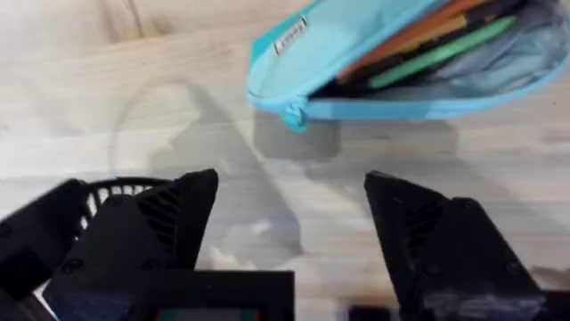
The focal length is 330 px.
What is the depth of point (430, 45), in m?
0.245
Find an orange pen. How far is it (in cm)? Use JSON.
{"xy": [424, 27], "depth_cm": 23.5}
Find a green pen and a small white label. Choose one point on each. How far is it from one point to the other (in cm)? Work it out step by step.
Green pen: pixel (436, 56), depth ~ 24.0 cm
Small white label: pixel (297, 28), depth ~ 25.0 cm
Gap across the image ~ 10.5 cm
Depth gap = 25.0 - 24.0 = 1.0 cm
Straight-line distance = sqrt(gap across the image**2 + depth gap**2) = sqrt(10.5**2 + 1.0**2) = 10.5 cm
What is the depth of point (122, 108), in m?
0.359
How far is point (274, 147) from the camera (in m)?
0.338
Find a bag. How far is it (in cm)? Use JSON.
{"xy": [339, 28], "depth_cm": 21.5}
